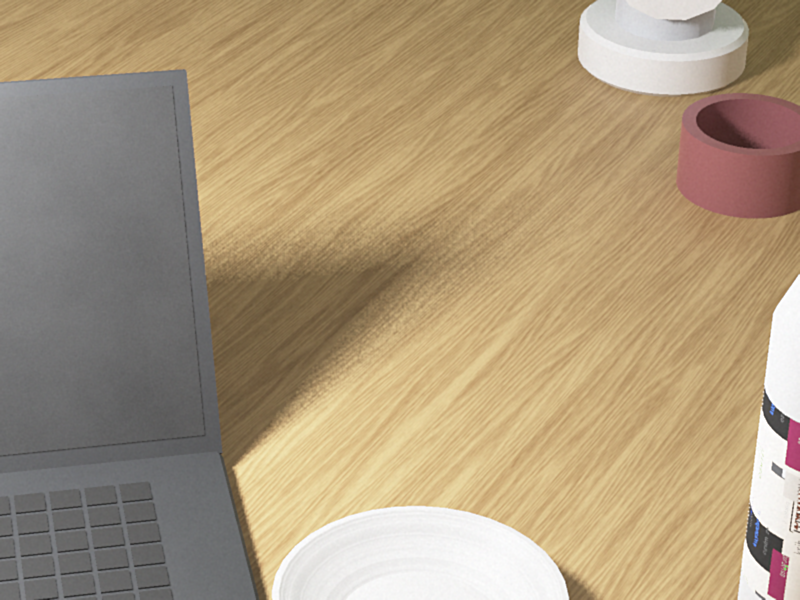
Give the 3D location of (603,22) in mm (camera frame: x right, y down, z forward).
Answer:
(154, -210, 1738)

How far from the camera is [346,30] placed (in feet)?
5.902

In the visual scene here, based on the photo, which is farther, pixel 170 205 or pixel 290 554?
pixel 170 205

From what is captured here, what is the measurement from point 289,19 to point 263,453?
0.598 meters

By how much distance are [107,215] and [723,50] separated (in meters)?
0.604

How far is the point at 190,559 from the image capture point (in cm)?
119.8

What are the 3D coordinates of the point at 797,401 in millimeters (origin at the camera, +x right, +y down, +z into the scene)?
(185, 47, 1070)

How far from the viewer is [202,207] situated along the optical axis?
1.548m

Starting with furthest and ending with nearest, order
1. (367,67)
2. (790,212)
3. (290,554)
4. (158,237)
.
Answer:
1. (367,67)
2. (790,212)
3. (158,237)
4. (290,554)

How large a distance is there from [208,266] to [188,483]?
256 mm

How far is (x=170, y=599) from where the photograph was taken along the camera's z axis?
1.168m

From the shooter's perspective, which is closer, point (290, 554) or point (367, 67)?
point (290, 554)

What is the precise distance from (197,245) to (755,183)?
43.6 cm

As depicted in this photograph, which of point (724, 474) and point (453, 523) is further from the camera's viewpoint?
point (724, 474)

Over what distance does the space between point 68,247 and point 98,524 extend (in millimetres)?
159

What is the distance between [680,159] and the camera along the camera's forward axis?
5.170 feet

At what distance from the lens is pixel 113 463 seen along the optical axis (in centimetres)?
127.0

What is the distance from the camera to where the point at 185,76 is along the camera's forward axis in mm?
1289

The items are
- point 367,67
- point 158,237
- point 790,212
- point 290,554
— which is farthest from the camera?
point 367,67

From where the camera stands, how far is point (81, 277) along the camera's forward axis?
1273mm

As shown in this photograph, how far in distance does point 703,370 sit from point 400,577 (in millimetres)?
281

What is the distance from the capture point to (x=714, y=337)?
1.421 m

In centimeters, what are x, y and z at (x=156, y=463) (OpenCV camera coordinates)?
(-13.5, 9.1, 127.1)
